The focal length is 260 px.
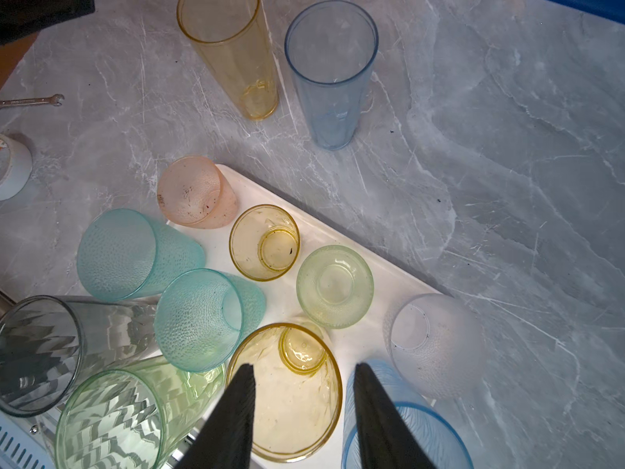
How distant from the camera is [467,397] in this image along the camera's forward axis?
301 mm

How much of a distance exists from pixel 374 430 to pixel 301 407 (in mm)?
150

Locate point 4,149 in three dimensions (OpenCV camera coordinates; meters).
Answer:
(-0.466, -0.121, 0.385)

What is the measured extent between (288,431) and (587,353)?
0.338 meters

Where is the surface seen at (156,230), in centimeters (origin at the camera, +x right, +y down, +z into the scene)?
(-14.5, -0.4, 24.2)

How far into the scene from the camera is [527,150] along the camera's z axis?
0.340 metres

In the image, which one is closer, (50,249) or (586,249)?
(586,249)

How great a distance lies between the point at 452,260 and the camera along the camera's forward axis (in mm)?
326

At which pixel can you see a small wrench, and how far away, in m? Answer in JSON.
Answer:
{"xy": [25, 102], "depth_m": 0.416}

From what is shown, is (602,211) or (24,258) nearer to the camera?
(602,211)

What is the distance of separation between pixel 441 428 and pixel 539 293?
0.765 ft

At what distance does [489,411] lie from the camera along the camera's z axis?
0.976 ft

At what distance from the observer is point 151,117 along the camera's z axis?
1.294ft

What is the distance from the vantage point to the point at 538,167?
33.5 centimetres

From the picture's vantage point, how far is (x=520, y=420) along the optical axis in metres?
0.294

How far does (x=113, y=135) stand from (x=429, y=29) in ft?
1.628

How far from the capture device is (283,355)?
211mm
